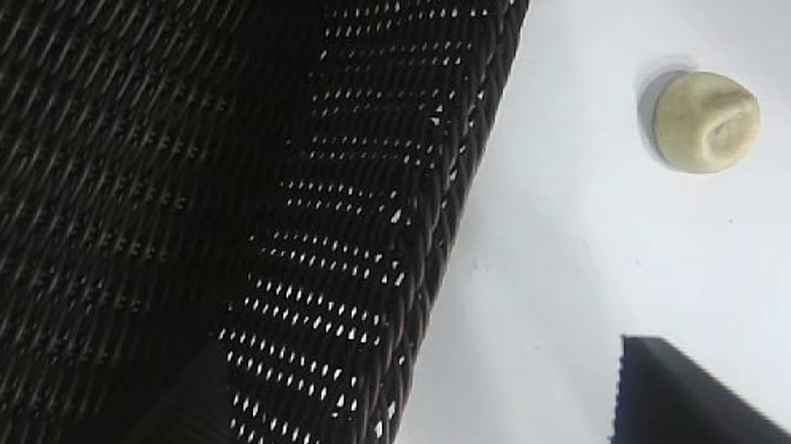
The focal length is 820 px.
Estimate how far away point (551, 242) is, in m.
0.412
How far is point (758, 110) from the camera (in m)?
0.436
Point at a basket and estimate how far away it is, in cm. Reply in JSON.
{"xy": [150, 159], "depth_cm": 30.5}
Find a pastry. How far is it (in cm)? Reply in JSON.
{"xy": [705, 121], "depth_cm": 42.0}
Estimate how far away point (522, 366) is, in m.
0.404
